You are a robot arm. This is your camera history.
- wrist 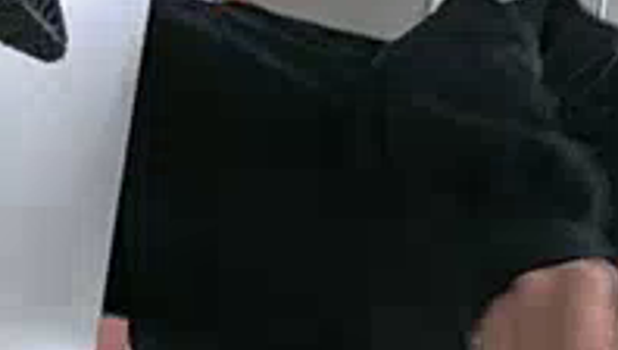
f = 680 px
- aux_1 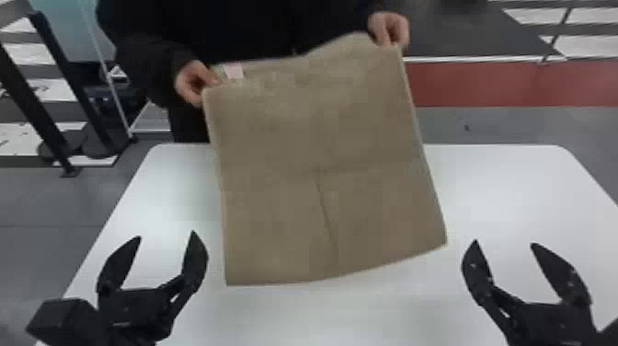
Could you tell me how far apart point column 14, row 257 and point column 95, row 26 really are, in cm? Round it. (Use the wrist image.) Roughly 20cm in a straight line.
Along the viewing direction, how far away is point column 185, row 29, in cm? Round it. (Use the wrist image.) Depth: 71cm.
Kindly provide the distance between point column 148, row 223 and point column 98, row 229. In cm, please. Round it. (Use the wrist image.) Around 9cm, point to point.
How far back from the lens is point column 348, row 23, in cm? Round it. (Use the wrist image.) 217cm, roughly.
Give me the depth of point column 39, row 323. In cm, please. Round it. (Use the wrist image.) 52cm.
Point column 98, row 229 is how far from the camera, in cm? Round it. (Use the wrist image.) Approximately 61cm.
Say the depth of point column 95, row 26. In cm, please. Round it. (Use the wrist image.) The camera is 57cm from point column 95, row 26.
